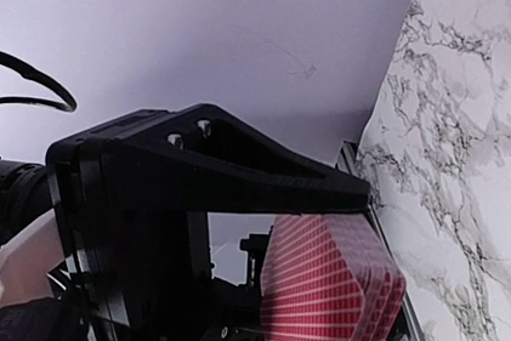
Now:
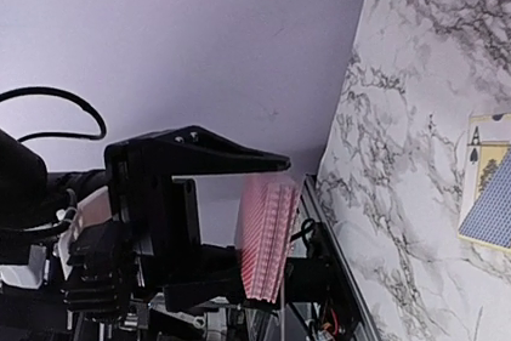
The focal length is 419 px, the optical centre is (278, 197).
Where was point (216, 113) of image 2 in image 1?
[242, 65]
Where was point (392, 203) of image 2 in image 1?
[464, 200]
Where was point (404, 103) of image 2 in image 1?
[489, 74]
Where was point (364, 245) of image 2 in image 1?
[419, 244]
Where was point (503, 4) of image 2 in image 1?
out of view
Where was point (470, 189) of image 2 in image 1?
out of view
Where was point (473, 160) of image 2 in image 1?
out of view
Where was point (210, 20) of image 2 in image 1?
out of view
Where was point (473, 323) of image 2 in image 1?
out of view
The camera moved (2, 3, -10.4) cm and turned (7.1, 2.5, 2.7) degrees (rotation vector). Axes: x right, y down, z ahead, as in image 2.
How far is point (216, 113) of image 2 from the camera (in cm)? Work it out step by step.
Match in image 1: (242, 65)
Lens distortion: small
Without the rotation = (242, 65) rotated by (-7.1, -2.5, -2.7) degrees = (220, 122)
Shift in y = 122 - 113 = 9 px, too small to triangulate
Depth by eye ~ 65.6 cm
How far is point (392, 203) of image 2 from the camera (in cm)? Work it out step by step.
Match in image 1: (464, 200)
Lens distortion: too large to triangulate
Depth by eye ~ 43.1 cm
